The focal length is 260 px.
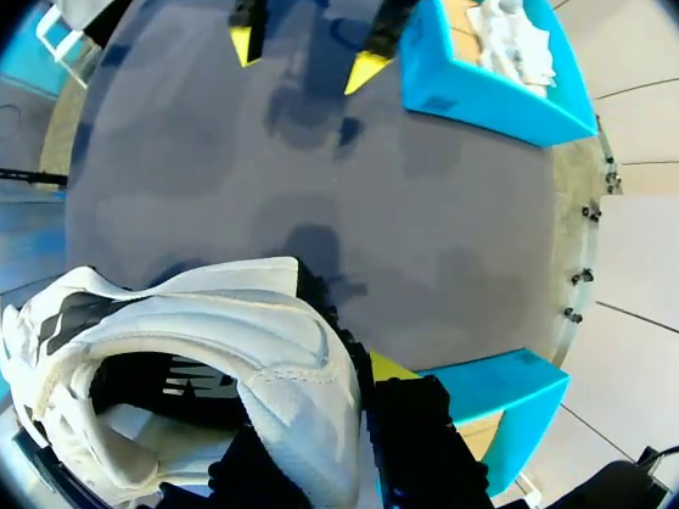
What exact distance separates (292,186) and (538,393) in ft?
1.542

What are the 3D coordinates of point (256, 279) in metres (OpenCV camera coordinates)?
(-0.040, 0.012, 0.119)

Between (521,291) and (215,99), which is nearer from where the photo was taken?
(215,99)

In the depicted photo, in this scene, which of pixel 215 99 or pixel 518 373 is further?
pixel 518 373

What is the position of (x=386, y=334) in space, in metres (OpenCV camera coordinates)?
(0.069, 0.118, 0.362)

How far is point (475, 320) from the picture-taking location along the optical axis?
1.234 ft

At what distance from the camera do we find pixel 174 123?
292 mm

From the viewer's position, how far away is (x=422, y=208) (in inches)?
13.51

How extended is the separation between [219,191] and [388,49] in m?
0.277

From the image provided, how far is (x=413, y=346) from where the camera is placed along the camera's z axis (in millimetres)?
370

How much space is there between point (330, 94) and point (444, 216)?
24.0 centimetres

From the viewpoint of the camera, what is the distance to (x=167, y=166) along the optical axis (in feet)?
0.986

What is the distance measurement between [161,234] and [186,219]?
51 millimetres

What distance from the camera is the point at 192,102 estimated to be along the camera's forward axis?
0.291m

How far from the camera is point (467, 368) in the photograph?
36.5 cm

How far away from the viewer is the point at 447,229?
351 millimetres
